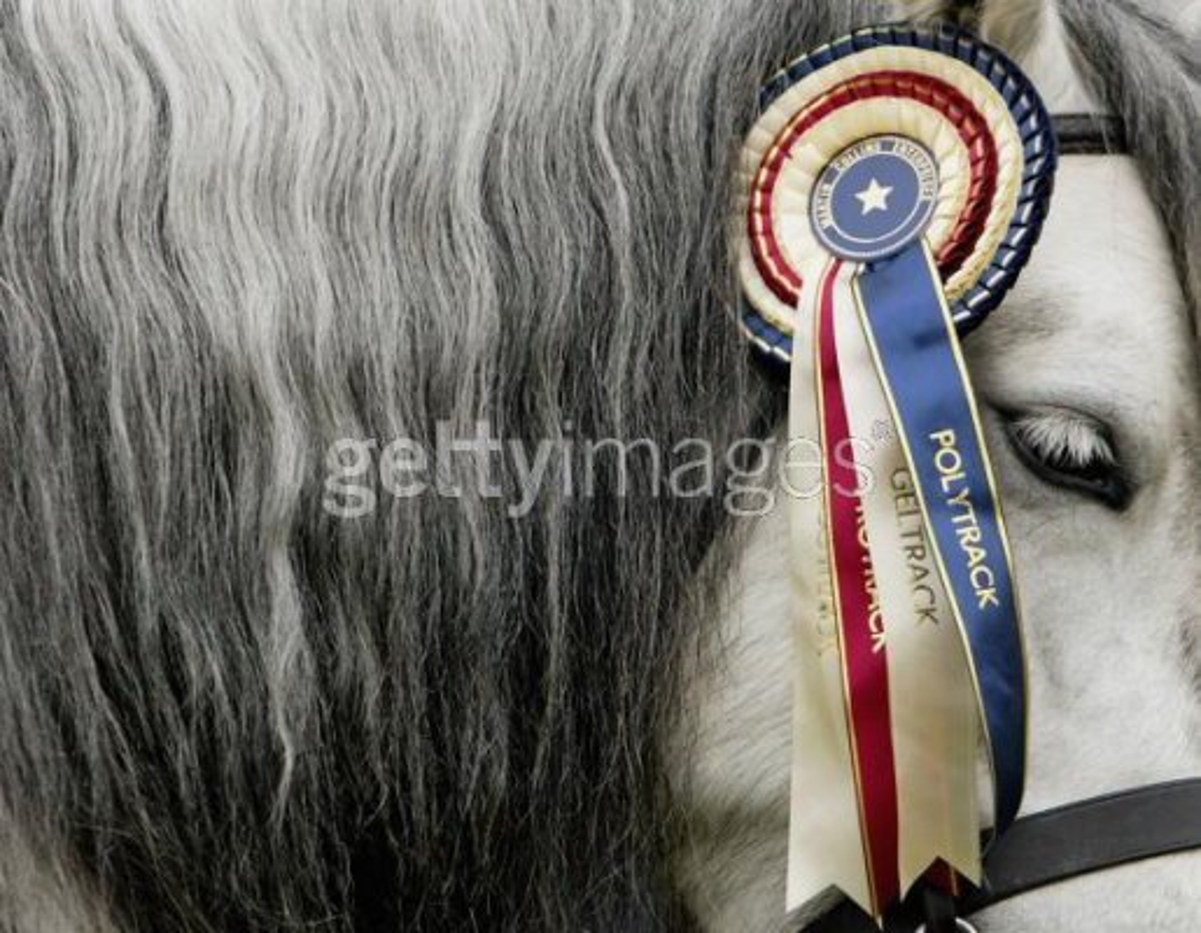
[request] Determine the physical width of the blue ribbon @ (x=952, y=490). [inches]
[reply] 1.0 inches
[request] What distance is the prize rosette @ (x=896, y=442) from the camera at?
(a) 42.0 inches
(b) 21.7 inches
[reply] a
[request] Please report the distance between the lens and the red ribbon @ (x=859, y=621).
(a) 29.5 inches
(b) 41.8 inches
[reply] b
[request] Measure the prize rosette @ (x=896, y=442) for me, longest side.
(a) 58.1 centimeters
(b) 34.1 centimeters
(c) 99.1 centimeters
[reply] b
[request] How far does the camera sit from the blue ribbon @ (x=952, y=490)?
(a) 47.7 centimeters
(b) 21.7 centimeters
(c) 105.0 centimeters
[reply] c
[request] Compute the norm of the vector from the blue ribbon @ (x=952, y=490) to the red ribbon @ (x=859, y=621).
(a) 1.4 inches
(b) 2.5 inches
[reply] b
